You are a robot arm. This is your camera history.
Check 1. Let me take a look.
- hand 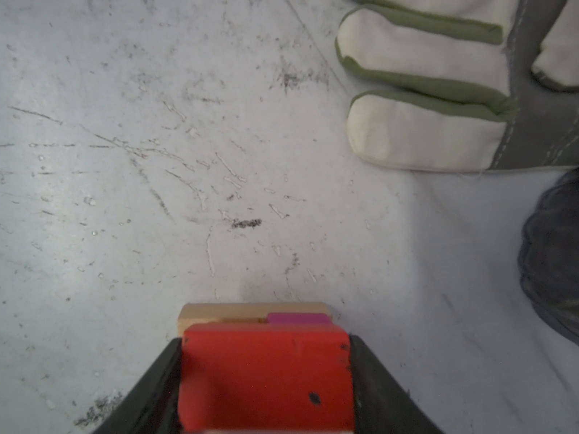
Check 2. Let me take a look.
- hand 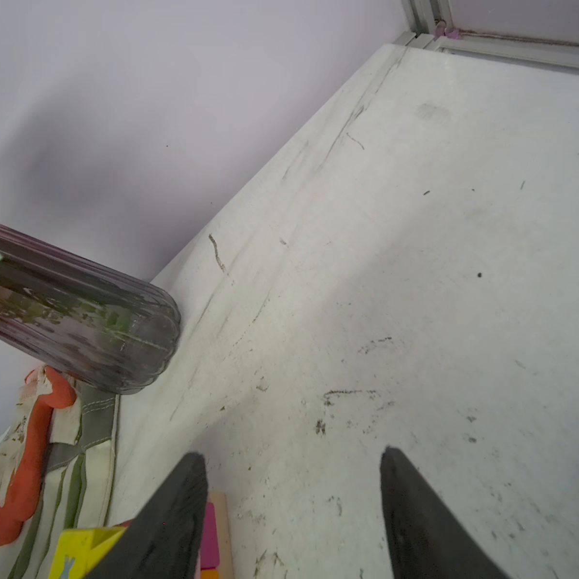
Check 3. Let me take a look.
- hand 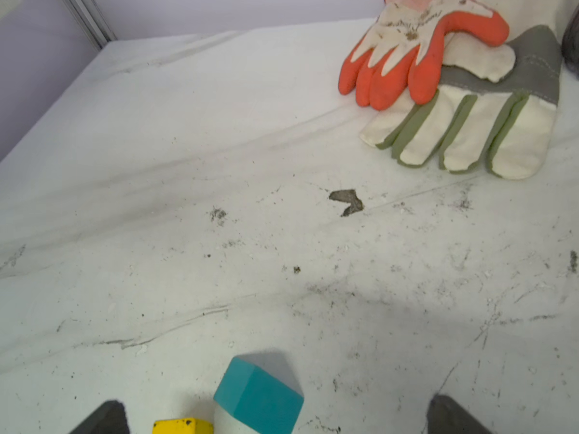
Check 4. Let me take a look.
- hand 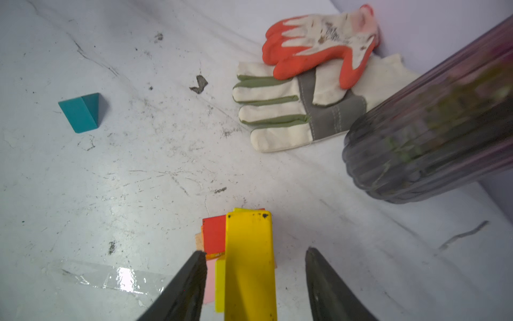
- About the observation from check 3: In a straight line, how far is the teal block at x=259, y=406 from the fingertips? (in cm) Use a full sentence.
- Measured from the fingertips, the teal block at x=259, y=406 is 11.5 cm away.
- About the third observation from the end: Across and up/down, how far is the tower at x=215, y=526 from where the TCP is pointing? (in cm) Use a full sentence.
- For the TCP to aim directly at the tower at x=215, y=526, the required in-plane correction is 4.1 cm to the left and 11.6 cm down.
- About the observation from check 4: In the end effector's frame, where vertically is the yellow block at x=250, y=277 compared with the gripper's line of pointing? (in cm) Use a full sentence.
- The up/down move of the end effector in its own frame that lines it up with the yellow block at x=250, y=277 is 1.5 cm down.
